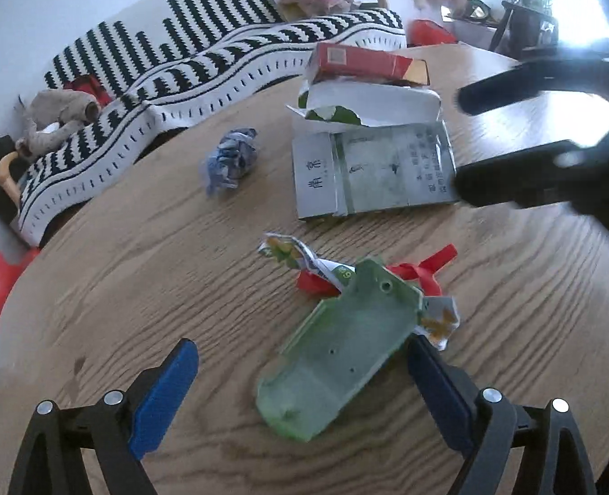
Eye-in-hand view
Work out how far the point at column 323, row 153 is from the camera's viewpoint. 16.7 cm
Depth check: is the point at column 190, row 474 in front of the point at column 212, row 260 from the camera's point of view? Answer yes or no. Yes
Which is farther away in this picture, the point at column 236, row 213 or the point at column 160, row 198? The point at column 160, row 198
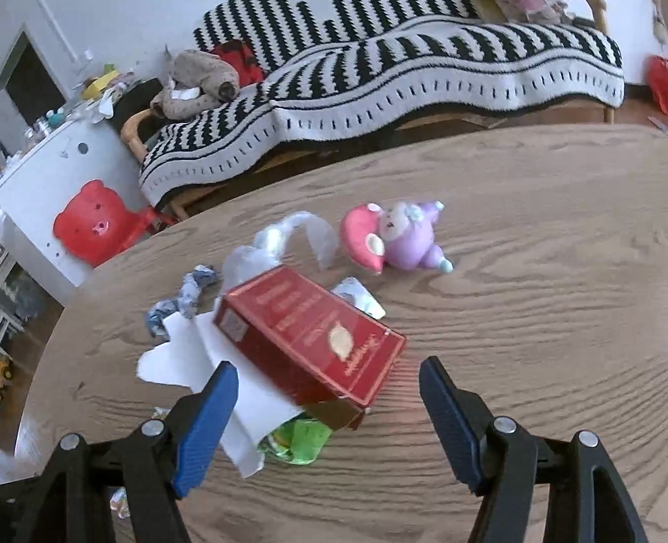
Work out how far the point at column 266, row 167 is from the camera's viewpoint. 86.2 cm
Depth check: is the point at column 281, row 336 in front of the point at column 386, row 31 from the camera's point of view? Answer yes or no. Yes
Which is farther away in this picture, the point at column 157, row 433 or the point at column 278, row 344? The point at column 278, row 344
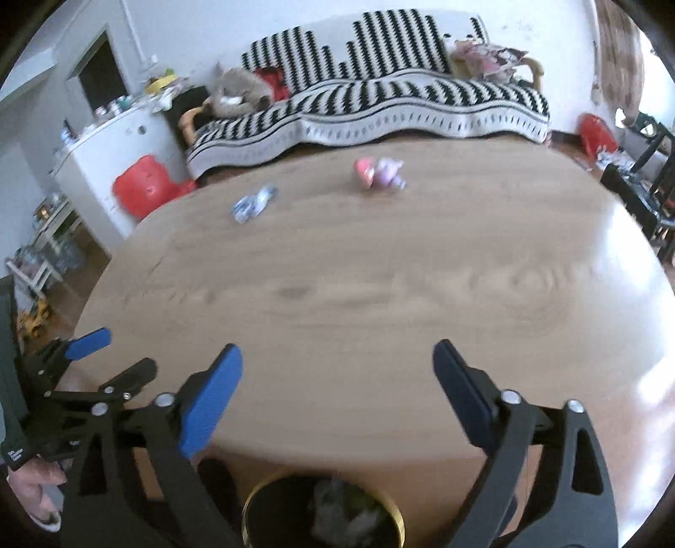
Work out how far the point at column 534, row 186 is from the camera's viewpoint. 31.5 cm
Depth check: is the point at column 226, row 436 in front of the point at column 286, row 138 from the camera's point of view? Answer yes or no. Yes
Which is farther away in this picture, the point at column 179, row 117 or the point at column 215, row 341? The point at column 179, row 117
